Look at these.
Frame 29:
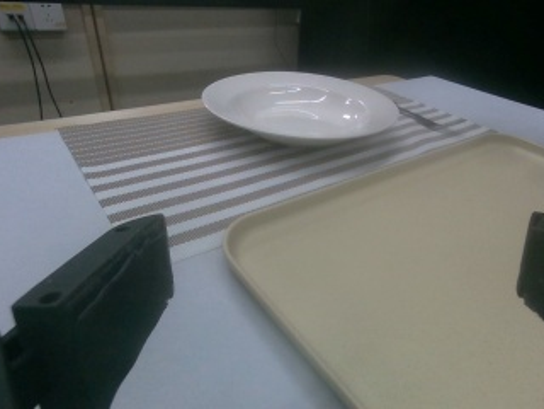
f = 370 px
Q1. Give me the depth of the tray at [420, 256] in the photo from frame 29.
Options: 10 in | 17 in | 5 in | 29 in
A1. 10 in

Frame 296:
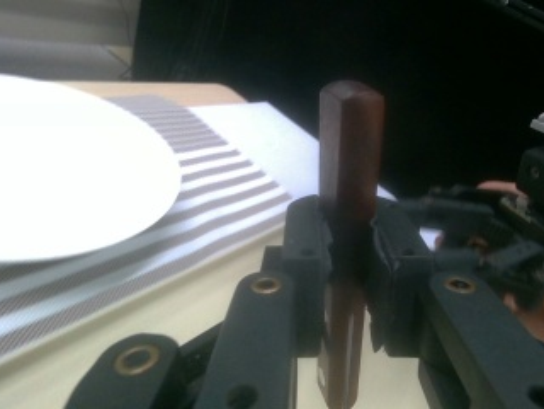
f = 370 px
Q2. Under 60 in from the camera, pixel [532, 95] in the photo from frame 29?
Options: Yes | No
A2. Yes

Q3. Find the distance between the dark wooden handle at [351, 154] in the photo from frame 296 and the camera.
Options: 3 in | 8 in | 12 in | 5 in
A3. 3 in

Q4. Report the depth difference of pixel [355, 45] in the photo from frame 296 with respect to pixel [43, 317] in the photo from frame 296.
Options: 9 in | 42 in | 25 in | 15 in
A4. 25 in

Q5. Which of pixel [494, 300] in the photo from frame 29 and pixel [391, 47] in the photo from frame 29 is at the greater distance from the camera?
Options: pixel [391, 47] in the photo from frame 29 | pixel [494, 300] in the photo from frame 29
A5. pixel [391, 47] in the photo from frame 29

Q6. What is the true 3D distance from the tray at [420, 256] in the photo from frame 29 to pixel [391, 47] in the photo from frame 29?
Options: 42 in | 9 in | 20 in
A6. 42 in

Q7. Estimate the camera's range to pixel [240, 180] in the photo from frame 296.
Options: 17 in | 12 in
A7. 17 in

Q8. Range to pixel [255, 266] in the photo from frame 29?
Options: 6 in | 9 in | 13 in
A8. 9 in

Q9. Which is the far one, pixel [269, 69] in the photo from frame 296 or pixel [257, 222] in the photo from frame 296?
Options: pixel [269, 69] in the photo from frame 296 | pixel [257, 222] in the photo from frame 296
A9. pixel [269, 69] in the photo from frame 296

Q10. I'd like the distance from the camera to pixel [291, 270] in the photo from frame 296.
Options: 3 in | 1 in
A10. 3 in

